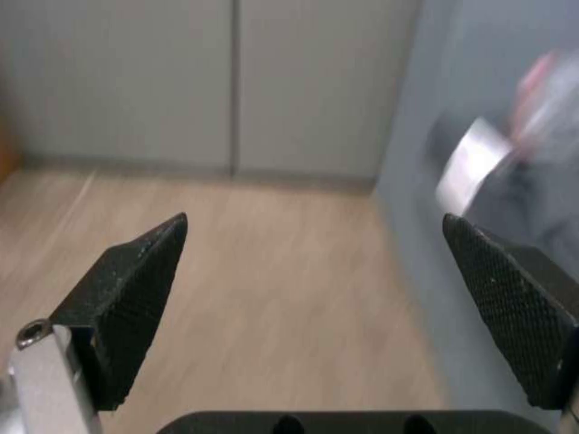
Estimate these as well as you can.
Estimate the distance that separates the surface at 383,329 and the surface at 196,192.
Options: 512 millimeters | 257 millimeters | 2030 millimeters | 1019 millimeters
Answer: 512 millimeters
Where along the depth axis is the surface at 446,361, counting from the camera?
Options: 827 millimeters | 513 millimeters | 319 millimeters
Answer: 513 millimeters
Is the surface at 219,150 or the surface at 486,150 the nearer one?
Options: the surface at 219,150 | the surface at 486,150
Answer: the surface at 486,150
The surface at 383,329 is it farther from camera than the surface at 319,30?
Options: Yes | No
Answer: No
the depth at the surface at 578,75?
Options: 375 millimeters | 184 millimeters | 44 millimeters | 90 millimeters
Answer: 375 millimeters
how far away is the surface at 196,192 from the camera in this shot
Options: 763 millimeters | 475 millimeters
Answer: 763 millimeters
